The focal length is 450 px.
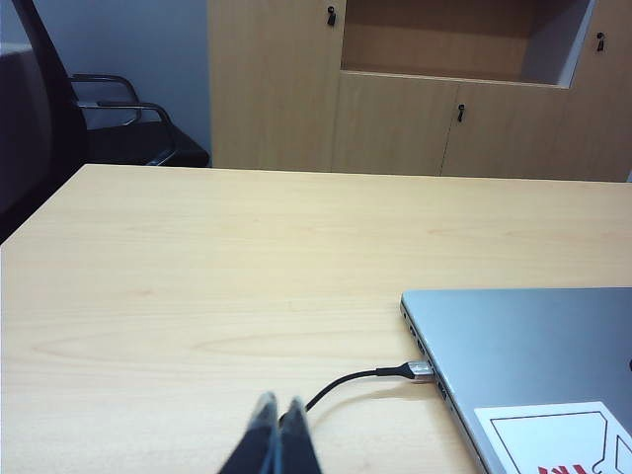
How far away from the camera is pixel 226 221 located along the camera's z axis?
0.546 m

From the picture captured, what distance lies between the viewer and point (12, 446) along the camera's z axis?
0.257 m

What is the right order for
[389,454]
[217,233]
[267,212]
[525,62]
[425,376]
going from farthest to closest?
[525,62]
[267,212]
[217,233]
[425,376]
[389,454]

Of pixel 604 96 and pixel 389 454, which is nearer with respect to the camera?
pixel 389 454

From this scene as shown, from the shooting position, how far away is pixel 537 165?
6.965 ft

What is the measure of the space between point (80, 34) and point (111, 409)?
88.61 inches

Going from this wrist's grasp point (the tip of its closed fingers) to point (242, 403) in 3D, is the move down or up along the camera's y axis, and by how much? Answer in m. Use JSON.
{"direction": "down", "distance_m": 0.072}

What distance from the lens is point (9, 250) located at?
44.9 centimetres

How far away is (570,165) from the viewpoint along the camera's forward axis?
2146 mm

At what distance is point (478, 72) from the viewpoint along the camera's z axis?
2326 millimetres

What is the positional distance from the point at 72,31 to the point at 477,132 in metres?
1.876

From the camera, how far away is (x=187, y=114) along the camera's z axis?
2257 mm

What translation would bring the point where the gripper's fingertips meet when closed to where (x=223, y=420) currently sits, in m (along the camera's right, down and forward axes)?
(-0.055, 0.078, 0.191)

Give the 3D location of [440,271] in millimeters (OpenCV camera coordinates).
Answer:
(124, 35, 478)

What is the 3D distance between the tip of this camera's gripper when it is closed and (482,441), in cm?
21.1

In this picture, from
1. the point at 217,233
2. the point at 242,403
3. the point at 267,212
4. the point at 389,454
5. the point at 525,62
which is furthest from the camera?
the point at 525,62

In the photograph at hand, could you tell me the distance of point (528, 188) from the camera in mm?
753

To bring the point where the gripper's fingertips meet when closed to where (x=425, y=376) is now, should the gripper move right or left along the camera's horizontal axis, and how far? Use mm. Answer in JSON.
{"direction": "right", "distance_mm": 82}

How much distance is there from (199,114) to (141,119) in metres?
0.281

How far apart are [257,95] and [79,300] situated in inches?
61.08

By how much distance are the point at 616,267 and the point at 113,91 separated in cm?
220.0

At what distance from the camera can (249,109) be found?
5.987 ft

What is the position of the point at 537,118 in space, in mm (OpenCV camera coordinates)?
(954, -534, 2016)

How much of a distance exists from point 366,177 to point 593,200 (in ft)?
1.194

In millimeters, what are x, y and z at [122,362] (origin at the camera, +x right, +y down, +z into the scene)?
(-145, 90, 324)

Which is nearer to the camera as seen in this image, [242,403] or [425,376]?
[242,403]

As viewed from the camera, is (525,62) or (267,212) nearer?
(267,212)
